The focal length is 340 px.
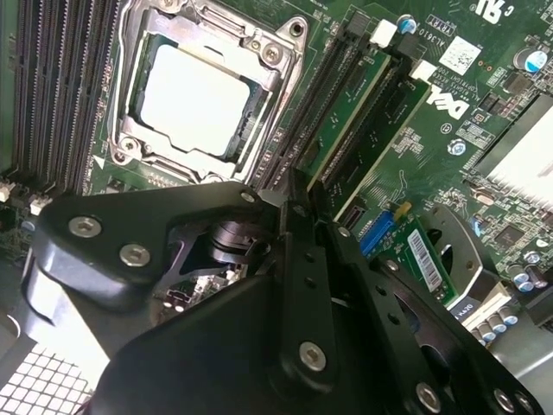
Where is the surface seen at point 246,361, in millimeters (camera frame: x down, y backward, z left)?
(30, -66, 5)

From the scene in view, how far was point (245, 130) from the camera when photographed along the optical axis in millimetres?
163

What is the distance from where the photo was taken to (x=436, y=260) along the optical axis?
0.137 m

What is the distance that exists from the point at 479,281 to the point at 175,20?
0.154 m

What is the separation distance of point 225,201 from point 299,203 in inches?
1.40

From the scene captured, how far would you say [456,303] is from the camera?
0.125m

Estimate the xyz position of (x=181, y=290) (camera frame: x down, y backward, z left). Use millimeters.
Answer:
(57, -225, 62)

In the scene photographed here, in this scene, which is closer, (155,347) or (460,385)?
(155,347)

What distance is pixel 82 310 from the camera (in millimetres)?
68

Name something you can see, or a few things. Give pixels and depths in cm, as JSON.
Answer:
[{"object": "processor socket", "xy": [203, 90], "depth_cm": 15.2}]

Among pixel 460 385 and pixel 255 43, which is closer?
pixel 460 385

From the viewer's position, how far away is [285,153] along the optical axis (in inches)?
6.76

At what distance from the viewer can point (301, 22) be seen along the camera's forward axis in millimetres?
140

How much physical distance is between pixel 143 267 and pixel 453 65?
0.147 m

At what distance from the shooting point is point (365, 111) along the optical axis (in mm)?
159

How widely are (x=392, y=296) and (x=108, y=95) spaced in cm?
15.3

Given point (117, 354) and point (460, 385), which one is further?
point (460, 385)

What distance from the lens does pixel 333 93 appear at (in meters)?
0.155
